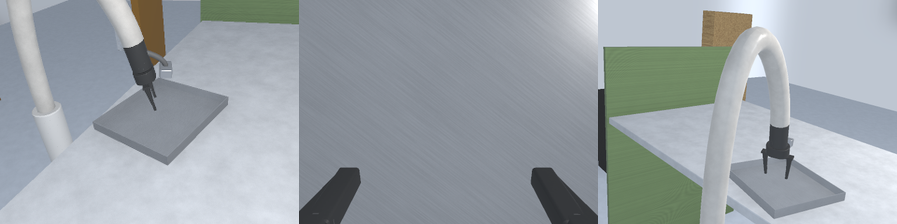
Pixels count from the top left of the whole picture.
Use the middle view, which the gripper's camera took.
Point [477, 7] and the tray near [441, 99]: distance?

Roughly 4.5 centimetres

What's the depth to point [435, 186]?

Roughly 12.9 centimetres

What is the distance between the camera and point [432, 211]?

Roughly 13.1 centimetres

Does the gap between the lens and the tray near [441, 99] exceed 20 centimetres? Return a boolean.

False

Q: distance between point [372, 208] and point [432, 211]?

Roughly 2.9 centimetres

